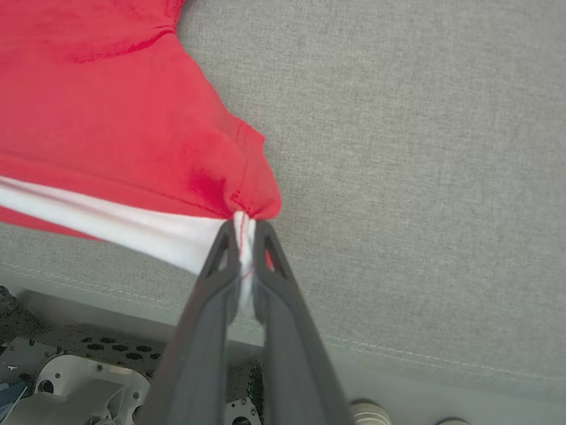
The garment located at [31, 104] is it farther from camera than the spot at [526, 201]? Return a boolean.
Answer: false
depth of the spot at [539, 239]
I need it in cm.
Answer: 21.9cm
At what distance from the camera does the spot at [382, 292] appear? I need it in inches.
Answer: 8.4in
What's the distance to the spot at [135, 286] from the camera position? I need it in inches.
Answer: 8.1in
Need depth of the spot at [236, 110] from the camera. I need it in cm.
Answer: 21.1cm
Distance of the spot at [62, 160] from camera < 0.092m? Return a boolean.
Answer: false
